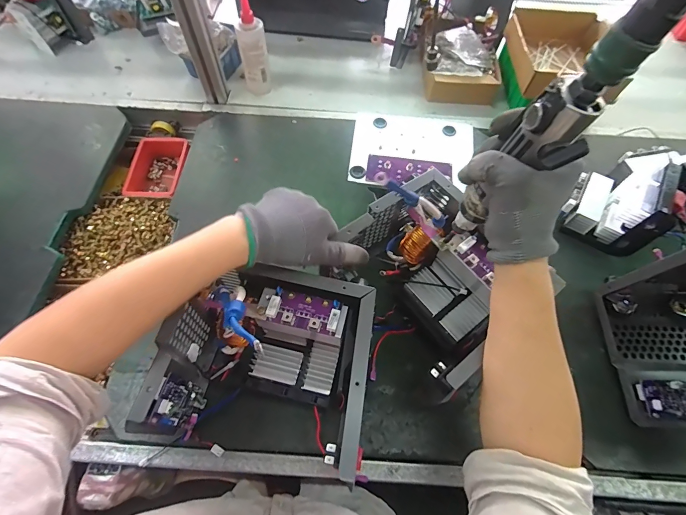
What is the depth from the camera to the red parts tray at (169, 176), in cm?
70.2
